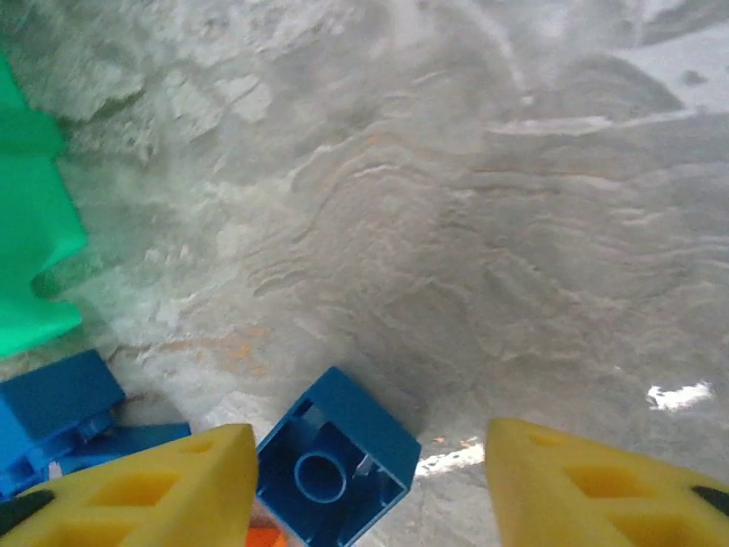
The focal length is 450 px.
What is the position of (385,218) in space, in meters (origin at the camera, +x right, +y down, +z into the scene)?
(0.005, -0.014, 0.113)

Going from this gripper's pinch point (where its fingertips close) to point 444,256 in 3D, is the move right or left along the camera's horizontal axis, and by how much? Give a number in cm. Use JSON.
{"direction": "right", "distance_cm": 1.8}

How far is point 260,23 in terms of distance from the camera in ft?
0.37

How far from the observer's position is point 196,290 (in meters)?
0.13

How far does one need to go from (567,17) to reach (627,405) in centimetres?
8.9

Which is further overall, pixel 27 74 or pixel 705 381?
pixel 27 74

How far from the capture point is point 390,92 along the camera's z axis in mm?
108

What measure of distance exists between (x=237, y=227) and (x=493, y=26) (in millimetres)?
81

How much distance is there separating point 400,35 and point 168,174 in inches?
2.93

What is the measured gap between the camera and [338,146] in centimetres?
11.3

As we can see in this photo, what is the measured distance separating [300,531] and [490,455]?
54 millimetres

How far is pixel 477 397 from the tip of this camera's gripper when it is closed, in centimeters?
3.4

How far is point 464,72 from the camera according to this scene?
103 mm

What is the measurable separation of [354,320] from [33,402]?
8.9 centimetres

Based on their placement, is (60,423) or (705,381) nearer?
(705,381)

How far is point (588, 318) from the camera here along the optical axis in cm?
10.3

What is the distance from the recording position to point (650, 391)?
10.2cm

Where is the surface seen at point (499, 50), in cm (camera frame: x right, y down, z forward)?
(3.0, -5.1, 10.0)

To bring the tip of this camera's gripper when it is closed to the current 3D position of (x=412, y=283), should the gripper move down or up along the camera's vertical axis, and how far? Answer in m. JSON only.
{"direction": "up", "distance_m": 0.033}

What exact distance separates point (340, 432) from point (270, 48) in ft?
0.33

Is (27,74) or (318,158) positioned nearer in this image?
(318,158)

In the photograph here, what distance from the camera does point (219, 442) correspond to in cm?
8.0

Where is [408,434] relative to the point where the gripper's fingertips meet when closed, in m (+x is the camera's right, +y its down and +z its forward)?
(0.010, 0.007, 0.024)

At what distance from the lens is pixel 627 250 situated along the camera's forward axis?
99 mm

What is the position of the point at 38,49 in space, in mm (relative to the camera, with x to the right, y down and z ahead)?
(-99, -68, 133)
